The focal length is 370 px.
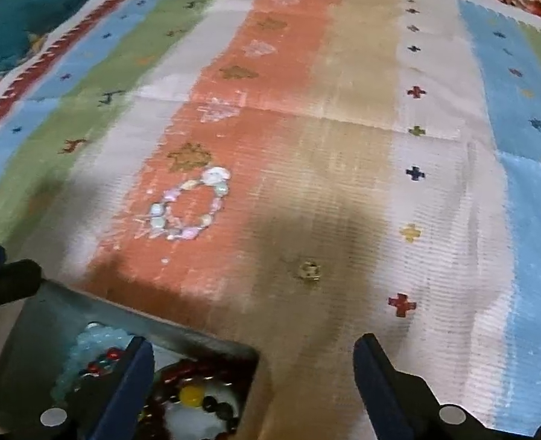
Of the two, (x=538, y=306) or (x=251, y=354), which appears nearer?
(x=251, y=354)

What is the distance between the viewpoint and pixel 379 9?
474 millimetres

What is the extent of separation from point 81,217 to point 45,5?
571 mm

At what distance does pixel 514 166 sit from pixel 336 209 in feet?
0.592

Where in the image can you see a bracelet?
[189,211]

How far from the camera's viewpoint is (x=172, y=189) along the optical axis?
299 millimetres

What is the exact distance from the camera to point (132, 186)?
30.7cm

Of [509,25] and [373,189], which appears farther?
[509,25]

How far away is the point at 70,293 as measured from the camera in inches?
7.21

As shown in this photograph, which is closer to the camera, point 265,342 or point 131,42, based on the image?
point 265,342

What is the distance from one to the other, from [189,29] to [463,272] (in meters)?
0.464

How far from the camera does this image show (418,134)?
1.036 feet

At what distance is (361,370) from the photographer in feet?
0.352

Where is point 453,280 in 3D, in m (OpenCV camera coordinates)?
(0.128, 0.040, 0.234)

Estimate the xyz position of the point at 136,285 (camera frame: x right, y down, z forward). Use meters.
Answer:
(-0.097, 0.046, 0.252)

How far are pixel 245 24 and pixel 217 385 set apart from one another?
45.8 cm

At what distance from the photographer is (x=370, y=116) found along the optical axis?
33.5 cm

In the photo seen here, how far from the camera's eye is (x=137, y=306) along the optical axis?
24.2 cm
